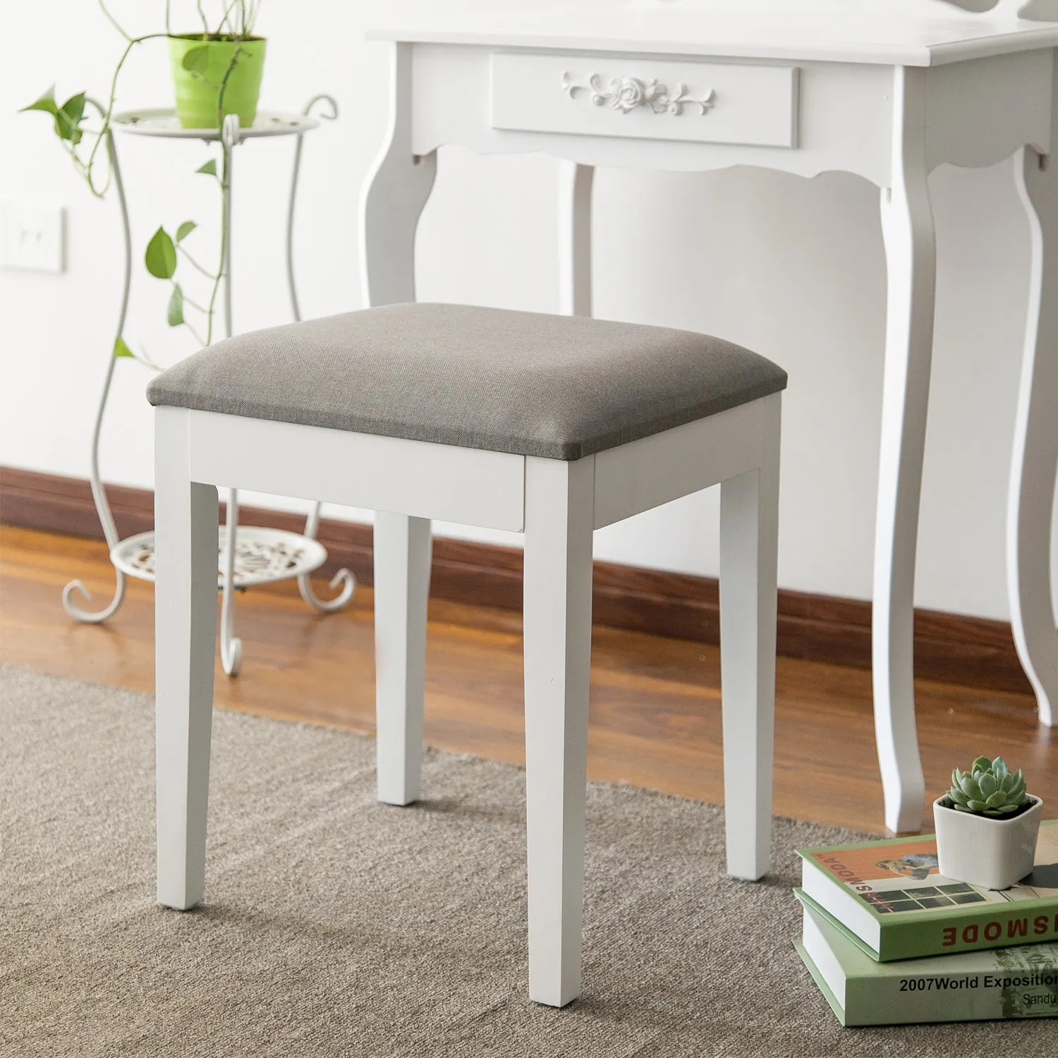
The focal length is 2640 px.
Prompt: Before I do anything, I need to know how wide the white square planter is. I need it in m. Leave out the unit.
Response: 0.07

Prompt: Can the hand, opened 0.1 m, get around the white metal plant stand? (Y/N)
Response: N

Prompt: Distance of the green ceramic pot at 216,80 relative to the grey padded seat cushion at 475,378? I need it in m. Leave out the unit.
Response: 0.83

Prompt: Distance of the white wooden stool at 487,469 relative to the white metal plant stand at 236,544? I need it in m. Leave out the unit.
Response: 1.10

